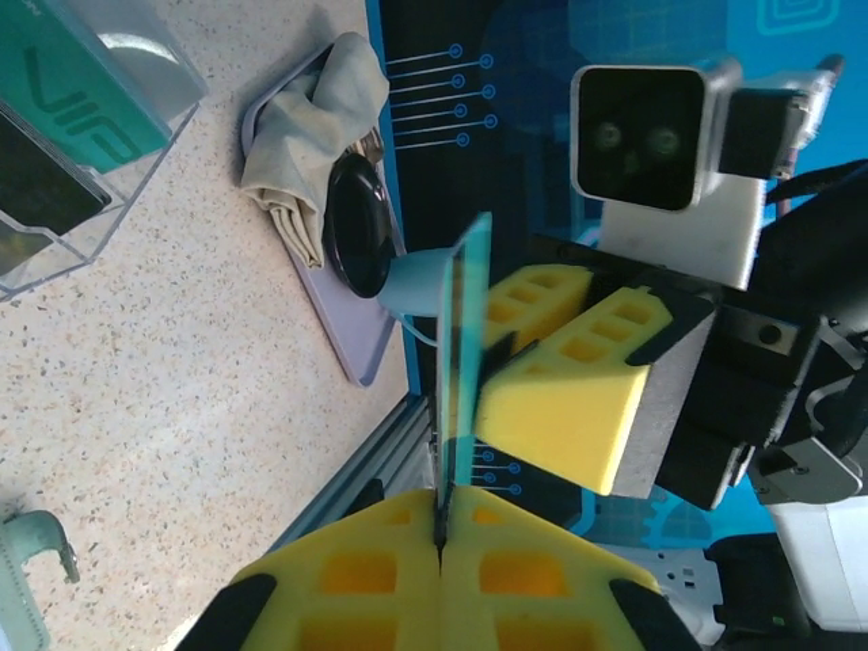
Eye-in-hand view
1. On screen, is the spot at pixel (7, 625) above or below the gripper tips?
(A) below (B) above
A
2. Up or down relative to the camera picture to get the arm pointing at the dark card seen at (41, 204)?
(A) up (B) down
A
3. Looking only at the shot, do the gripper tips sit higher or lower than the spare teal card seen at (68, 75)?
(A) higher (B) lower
B
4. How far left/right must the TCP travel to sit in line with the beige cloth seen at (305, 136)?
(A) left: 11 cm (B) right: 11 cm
A
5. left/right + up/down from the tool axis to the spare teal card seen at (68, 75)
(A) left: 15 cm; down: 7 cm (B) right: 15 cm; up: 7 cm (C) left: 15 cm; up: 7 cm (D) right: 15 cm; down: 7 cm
C
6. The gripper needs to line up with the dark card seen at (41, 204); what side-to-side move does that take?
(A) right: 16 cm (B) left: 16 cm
B
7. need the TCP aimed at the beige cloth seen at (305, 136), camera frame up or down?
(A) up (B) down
A
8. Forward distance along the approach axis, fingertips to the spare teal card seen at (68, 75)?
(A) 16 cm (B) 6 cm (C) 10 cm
A
